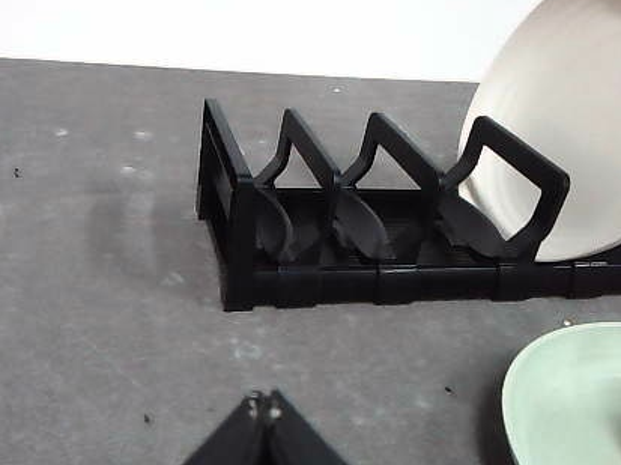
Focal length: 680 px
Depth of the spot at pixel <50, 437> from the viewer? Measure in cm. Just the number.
27.2
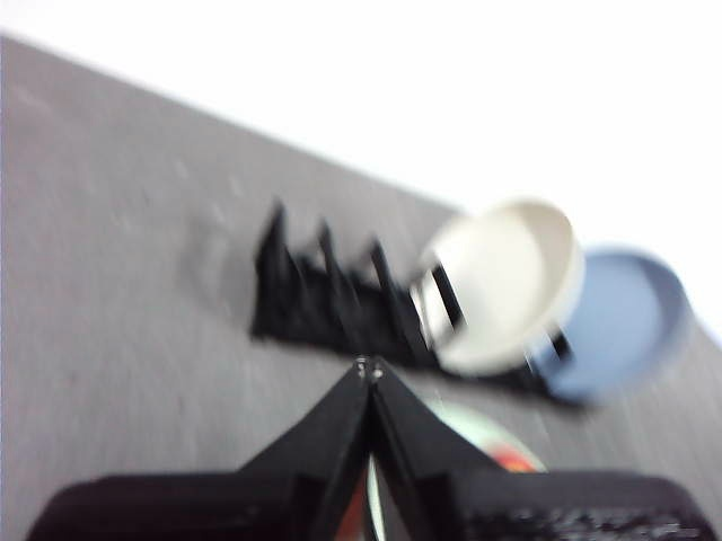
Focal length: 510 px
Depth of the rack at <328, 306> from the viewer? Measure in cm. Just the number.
53.4
